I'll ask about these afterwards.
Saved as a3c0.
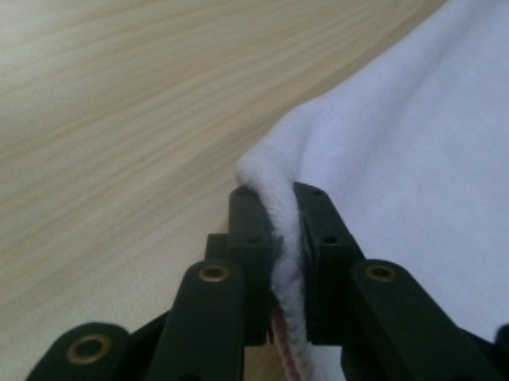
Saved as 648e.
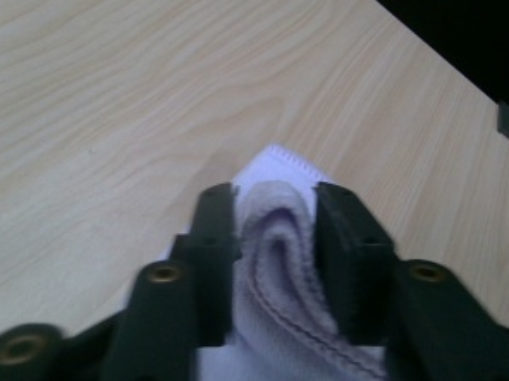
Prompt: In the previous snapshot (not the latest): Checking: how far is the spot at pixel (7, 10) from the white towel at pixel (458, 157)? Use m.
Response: 0.226

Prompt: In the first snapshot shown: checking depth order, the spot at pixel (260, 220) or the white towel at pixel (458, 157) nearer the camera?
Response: spot at pixel (260, 220)

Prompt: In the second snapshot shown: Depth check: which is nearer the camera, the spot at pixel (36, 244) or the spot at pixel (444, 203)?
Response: spot at pixel (36, 244)

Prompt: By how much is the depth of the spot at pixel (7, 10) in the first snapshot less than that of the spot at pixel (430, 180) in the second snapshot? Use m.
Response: 0.089

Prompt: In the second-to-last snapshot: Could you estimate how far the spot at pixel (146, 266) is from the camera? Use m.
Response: 0.121

